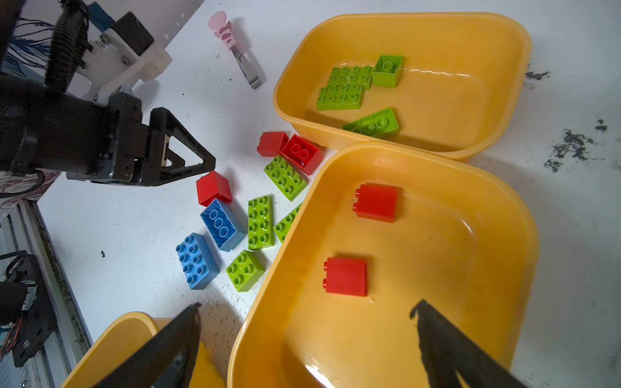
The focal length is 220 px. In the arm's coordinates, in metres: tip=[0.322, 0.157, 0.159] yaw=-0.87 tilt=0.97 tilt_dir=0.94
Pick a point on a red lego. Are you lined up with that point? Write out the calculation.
Red lego: pixel (346, 276)
Going straight down, the gripper lands at: (355, 309)
Offset right in the image ≈ -0.004 m
Offset up in the image ≈ 0.027 m
Image right, in the arm's axes = (cos(yaw), sin(yaw)) = (cos(-0.87), sin(-0.87)) = (0.645, -0.764)
Image up, in the arm's axes = (-sin(yaw), cos(yaw)) = (0.764, 0.645)
Move = offset right × image right + offset up × image up = -0.004 × (0.645, -0.764) + 0.027 × (0.764, 0.645) = (0.018, 0.020) m
Goal = tip + move = (0.322, 0.157) + (0.018, 0.020) = (0.340, 0.177) m
Length of the move = √(0.018² + 0.020²) = 0.027 m
Lined up (within 0.02 m)? 0.027 ≥ 0.02, so no
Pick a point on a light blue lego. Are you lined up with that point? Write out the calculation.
Light blue lego: pixel (199, 265)
Going straight down, the gripper lands at: (355, 309)
Offset right in the image ≈ -0.189 m
Offset up in the image ≈ 0.047 m
Image right, in the arm's axes = (cos(yaw), sin(yaw)) = (cos(-0.87), sin(-0.87)) = (0.645, -0.764)
Image up, in the arm's axes = (-sin(yaw), cos(yaw)) = (0.764, 0.645)
Move = offset right × image right + offset up × image up = -0.189 × (0.645, -0.764) + 0.047 × (0.764, 0.645) = (-0.086, 0.175) m
Goal = tip + move = (0.322, 0.157) + (-0.086, 0.175) = (0.236, 0.332) m
Length of the move = √((-0.086)² + 0.175²) = 0.195 m
Lined up (within 0.02 m)? 0.195 ≥ 0.02, so no
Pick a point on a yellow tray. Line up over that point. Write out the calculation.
Yellow tray: pixel (456, 252)
Going straight down, the gripper lands at: (355, 309)
Offset right in the image ≈ 0.098 m
Offset up in the image ≈ 0.044 m
Image right, in the arm's axes = (cos(yaw), sin(yaw)) = (cos(-0.87), sin(-0.87)) = (0.645, -0.764)
Image up, in the arm's axes = (-sin(yaw), cos(yaw)) = (0.764, 0.645)
Move = offset right × image right + offset up × image up = 0.098 × (0.645, -0.764) + 0.044 × (0.764, 0.645) = (0.097, -0.046) m
Goal = tip + move = (0.322, 0.157) + (0.097, -0.046) = (0.419, 0.111) m
Length of the move = √(0.097² + (-0.046)²) = 0.107 m
Lined up to begin with (within 0.02 m)? 0.107 ≥ 0.02, so no
